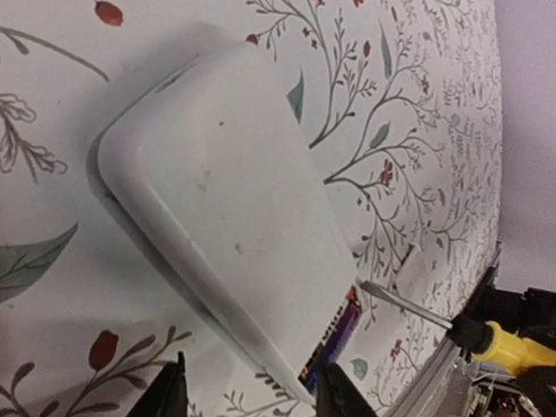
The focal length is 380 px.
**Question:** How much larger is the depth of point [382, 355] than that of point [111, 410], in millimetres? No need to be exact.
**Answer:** 145 millimetres

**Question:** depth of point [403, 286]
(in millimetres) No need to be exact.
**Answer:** 234 millimetres

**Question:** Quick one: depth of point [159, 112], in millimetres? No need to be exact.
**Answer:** 76 millimetres

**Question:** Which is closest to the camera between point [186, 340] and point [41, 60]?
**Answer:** Point [41, 60]

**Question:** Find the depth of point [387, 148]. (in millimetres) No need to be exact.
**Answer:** 200 millimetres

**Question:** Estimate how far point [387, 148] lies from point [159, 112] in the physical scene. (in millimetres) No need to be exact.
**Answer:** 150 millimetres

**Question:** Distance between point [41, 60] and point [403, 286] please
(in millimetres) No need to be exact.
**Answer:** 227 millimetres

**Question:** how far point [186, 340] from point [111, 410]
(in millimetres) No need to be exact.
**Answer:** 31 millimetres

